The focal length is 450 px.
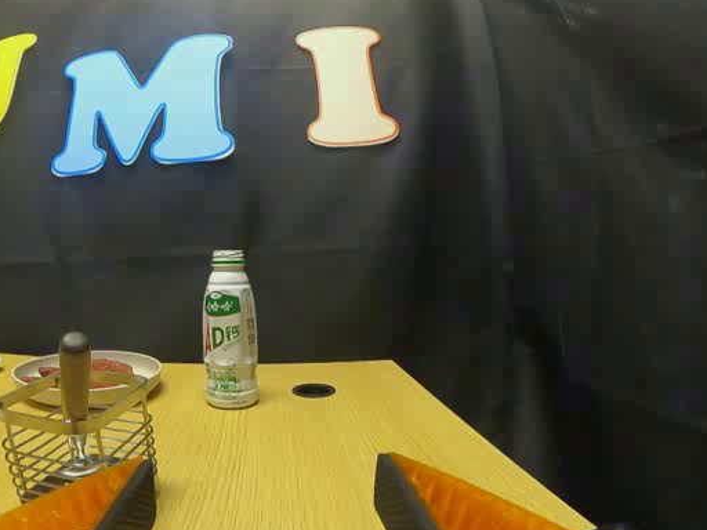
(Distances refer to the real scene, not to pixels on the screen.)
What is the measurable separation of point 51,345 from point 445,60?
978mm

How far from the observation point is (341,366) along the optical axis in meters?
0.72

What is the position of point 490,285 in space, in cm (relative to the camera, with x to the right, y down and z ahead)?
(25.7, 4.0, 81.6)

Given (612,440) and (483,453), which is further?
(612,440)

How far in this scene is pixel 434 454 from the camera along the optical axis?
0.34 m

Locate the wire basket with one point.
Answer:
(76, 447)

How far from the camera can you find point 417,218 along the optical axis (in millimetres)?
797

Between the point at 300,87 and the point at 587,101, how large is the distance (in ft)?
1.67

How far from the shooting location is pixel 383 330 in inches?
30.71

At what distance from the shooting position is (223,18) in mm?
756

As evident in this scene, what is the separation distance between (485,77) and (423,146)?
22.8 cm

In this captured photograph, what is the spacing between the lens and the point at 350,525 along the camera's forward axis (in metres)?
0.23

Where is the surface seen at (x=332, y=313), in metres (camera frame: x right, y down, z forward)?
(-0.035, 0.095, 0.764)

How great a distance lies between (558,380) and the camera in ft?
2.25

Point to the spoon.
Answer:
(76, 385)

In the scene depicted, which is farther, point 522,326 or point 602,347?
point 522,326

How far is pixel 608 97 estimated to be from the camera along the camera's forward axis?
584 millimetres

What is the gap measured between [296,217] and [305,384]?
327 millimetres

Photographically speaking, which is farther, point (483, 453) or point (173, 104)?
point (173, 104)
